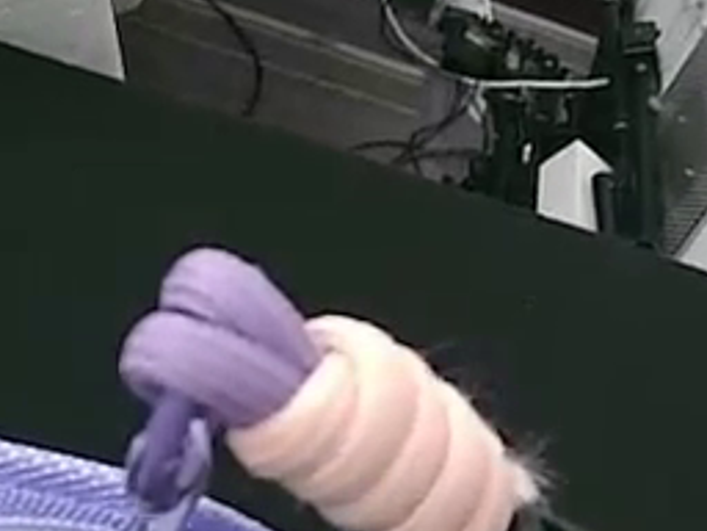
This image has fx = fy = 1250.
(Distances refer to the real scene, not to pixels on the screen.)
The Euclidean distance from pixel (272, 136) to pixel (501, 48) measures 1.329 meters.
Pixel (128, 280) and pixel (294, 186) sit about 0.088 meters from each other.
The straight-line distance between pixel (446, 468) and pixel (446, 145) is 1.587 meters.
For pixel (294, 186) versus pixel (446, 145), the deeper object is pixel (446, 145).
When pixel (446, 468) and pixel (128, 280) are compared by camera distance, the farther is pixel (128, 280).
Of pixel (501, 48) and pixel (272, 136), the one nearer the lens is pixel (272, 136).
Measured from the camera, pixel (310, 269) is 0.510 meters away.
